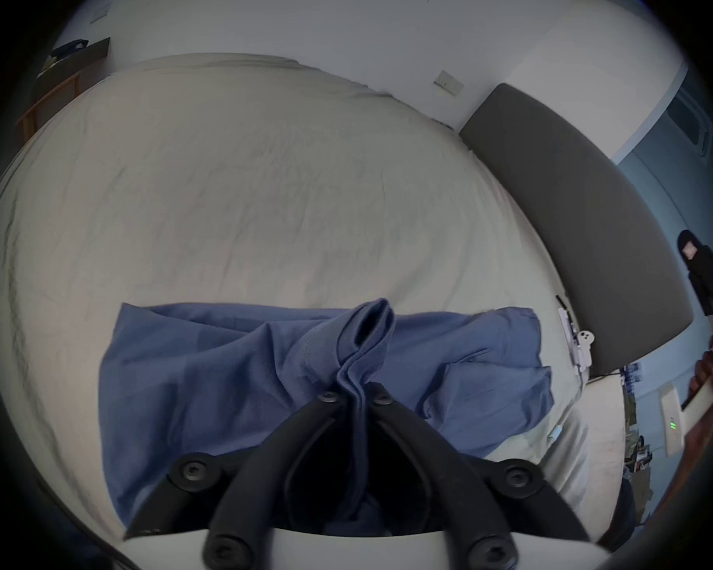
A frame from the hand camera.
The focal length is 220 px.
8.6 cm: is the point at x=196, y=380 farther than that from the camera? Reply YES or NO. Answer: YES
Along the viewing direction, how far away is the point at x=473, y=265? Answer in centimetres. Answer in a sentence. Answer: The distance from the camera to the point at x=473, y=265 is 33.2 cm.
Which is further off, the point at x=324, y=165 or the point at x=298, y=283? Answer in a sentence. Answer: Between the point at x=298, y=283 and the point at x=324, y=165, the one that lies farther from the camera is the point at x=324, y=165.
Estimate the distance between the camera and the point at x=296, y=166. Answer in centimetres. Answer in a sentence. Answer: The z-distance from the camera to the point at x=296, y=166 is 26.7 cm.
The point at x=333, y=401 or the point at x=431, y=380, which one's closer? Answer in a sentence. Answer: Between the point at x=431, y=380 and the point at x=333, y=401, the one closer to the camera is the point at x=333, y=401.
